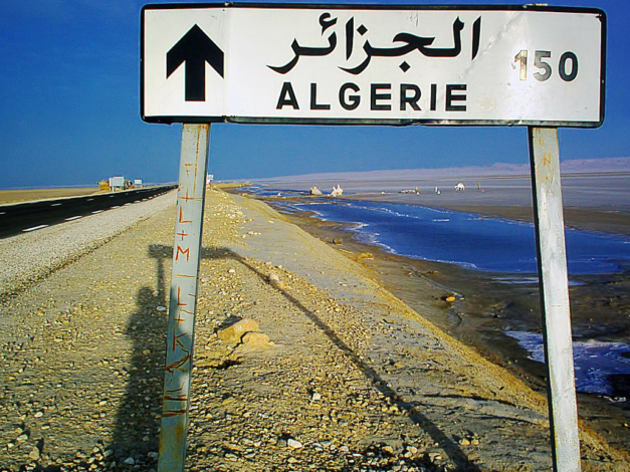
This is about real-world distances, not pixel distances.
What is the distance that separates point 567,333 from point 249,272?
6.20 meters

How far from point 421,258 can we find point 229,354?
1084 cm

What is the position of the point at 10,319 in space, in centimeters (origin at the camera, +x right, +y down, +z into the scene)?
(-319, 88, 531)

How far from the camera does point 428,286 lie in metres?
10.9

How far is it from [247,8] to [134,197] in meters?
41.6

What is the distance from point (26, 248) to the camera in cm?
1070

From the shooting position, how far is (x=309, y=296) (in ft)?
22.8

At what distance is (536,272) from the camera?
38.5 feet

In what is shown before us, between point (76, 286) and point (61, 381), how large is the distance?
339cm

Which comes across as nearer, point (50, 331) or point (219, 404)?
point (219, 404)

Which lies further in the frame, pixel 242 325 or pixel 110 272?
pixel 110 272

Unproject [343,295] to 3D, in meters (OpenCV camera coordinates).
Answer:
(0.42, 0.89, 7.46)

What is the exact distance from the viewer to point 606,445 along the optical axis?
3873mm

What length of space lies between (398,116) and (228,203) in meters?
24.6

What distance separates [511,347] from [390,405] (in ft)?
12.7

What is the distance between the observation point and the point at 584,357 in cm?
651

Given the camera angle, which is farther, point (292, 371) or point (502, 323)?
point (502, 323)

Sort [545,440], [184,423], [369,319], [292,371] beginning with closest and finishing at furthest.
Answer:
[184,423] < [545,440] < [292,371] < [369,319]

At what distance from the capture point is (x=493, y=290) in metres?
10.3

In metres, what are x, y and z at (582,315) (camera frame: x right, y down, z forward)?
(4.48, 1.34, 8.36)

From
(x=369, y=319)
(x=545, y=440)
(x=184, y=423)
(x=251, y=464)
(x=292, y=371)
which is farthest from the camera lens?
(x=369, y=319)

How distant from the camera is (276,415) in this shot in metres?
3.33

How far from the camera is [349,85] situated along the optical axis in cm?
197
